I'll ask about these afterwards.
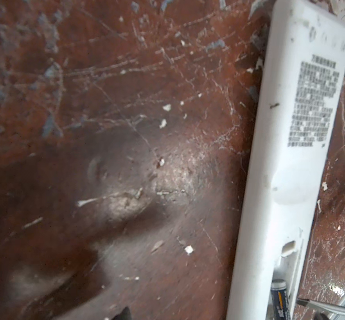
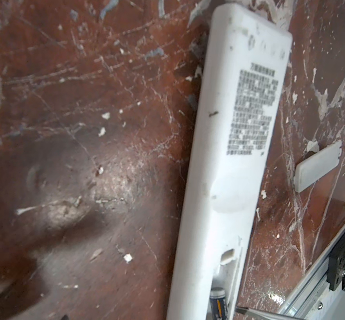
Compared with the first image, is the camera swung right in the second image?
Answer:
Yes.
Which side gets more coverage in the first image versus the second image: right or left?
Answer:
Left.
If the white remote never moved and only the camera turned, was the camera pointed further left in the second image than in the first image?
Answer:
No.
